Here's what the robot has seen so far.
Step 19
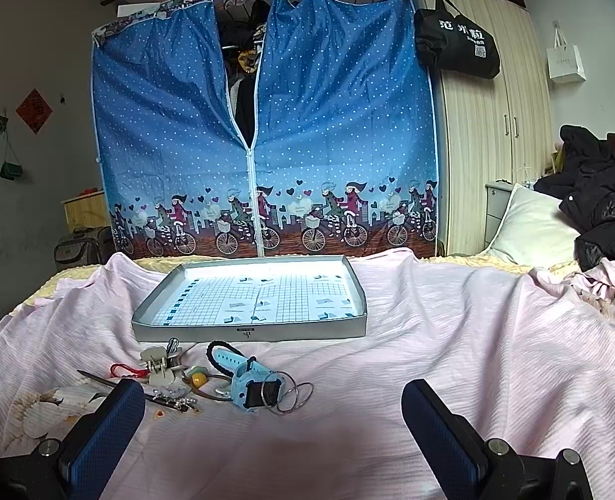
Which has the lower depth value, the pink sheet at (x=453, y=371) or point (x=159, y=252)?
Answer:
It's the pink sheet at (x=453, y=371).
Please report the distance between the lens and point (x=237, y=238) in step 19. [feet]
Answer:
Close to 4.1 ft.
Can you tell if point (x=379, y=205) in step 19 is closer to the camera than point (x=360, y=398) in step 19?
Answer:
No.
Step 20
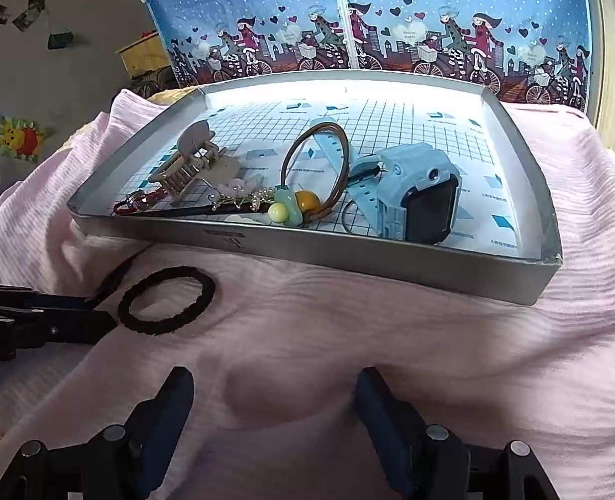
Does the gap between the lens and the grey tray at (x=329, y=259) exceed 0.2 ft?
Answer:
Yes.
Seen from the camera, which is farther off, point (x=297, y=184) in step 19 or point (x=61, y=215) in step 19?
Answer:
Point (x=61, y=215) in step 19 sits farther back.
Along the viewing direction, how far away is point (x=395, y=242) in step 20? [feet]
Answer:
It's roughly 0.4 ft from the lens.
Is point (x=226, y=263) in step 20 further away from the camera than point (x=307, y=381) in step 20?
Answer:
Yes.
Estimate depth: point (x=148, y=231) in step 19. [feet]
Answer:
It's about 4.2 ft away.
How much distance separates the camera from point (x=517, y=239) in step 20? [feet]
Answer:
Roughly 0.5 ft.
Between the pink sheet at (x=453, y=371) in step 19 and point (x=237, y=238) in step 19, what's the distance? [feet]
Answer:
Looks like 3.6 ft.
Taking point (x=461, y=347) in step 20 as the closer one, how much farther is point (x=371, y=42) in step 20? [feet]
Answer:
Around 2.1 ft, I think.
